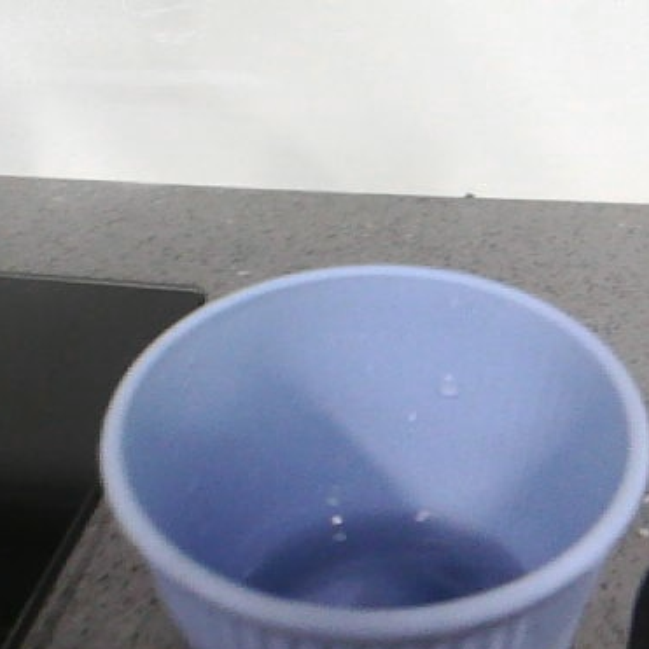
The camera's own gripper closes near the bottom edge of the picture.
claw alignment to the pale blue ribbed cup:
0.2 inches to the right / 0.6 inches up
depth of the pale blue ribbed cup:
6.2 inches
